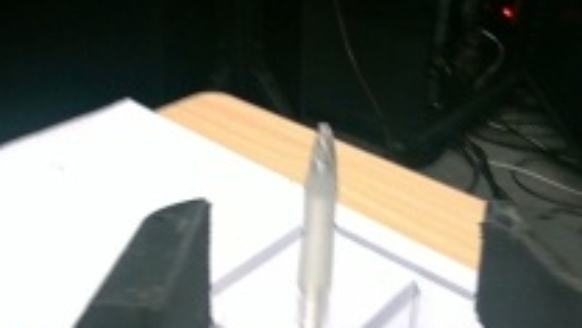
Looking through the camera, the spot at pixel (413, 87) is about 153 centimeters away.
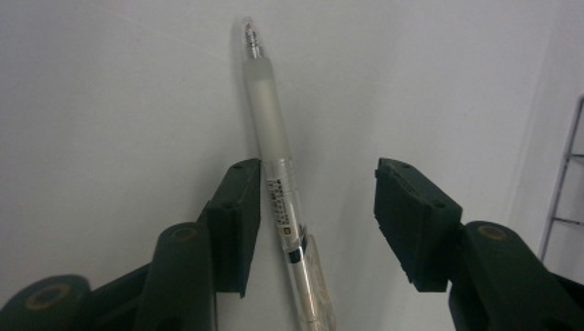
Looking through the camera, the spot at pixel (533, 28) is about 18 centimeters away.
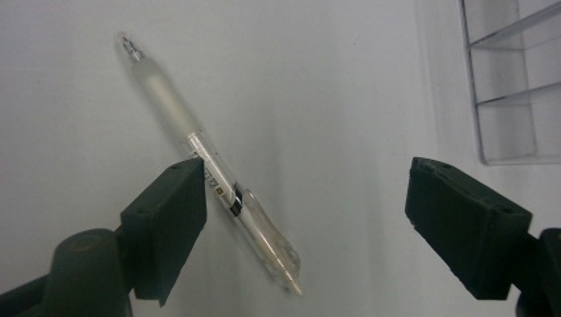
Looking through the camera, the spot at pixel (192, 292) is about 13 centimeters away.
